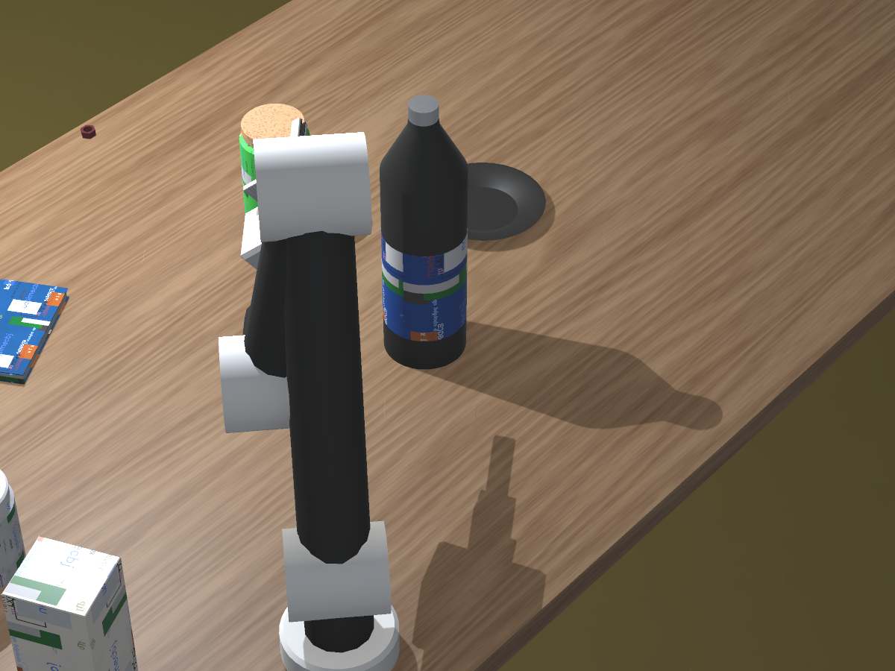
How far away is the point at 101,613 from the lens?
1.734 meters

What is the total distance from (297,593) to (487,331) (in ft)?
1.719

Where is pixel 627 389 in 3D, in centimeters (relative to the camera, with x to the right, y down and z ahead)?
(18.8, 5.6, 218.1)

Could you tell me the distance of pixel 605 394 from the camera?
2.175m

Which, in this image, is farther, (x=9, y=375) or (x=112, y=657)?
(x=9, y=375)

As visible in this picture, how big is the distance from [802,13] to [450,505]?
0.980m

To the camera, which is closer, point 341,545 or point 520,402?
point 341,545

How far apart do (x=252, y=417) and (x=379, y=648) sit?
0.257 metres

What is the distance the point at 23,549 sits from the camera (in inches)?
78.13

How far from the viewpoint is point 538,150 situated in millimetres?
2484

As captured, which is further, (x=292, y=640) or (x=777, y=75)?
(x=777, y=75)

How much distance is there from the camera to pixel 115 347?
222.7cm

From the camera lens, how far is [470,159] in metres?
2.472

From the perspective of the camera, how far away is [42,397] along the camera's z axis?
217.0 centimetres

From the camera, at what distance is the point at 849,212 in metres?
2.399

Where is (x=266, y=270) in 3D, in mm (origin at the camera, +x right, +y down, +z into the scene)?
(-149, -54, 1722)

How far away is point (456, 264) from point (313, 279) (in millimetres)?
439
